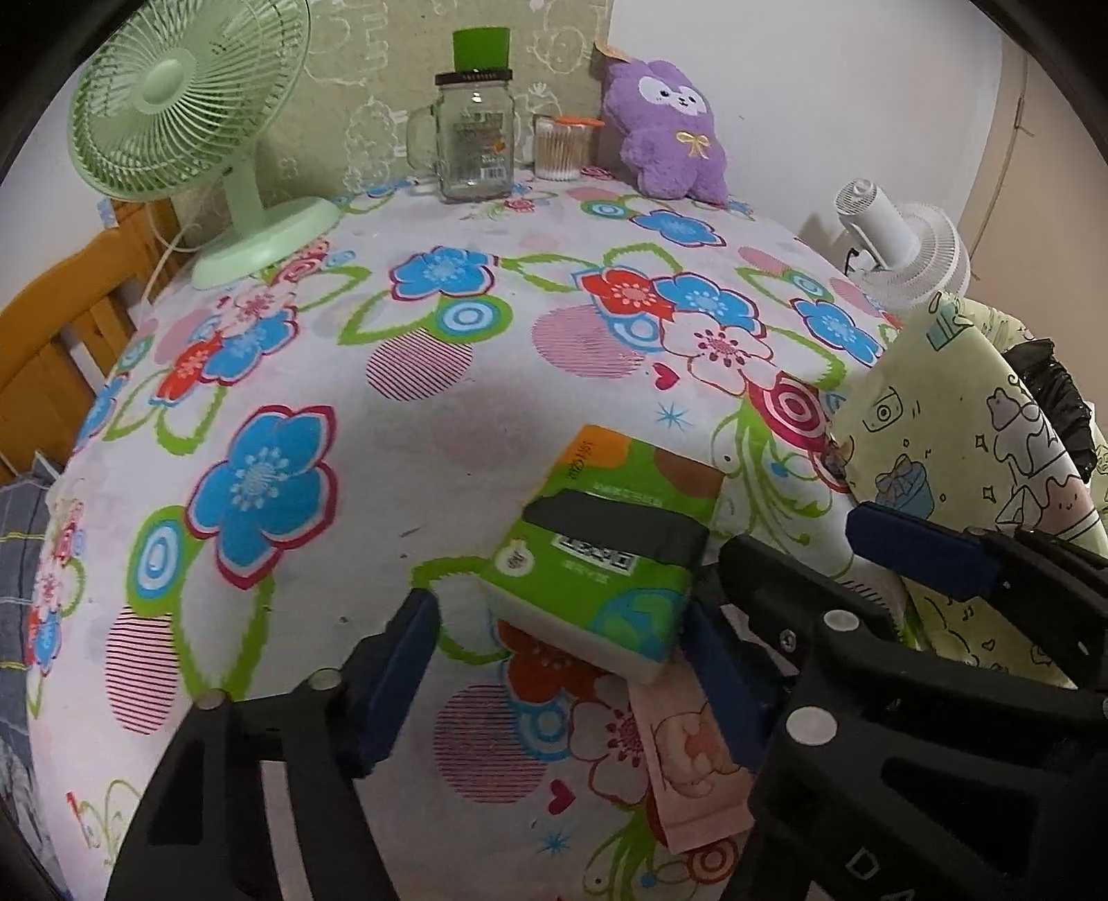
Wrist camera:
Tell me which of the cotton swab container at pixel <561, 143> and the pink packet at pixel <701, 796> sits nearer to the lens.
the pink packet
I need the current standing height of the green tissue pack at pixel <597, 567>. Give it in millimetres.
~33 mm
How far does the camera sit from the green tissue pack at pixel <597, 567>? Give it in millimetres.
~110 mm
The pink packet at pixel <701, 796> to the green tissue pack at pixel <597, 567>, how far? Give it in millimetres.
~74 mm
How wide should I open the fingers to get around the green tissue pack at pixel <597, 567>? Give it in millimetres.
~51 mm
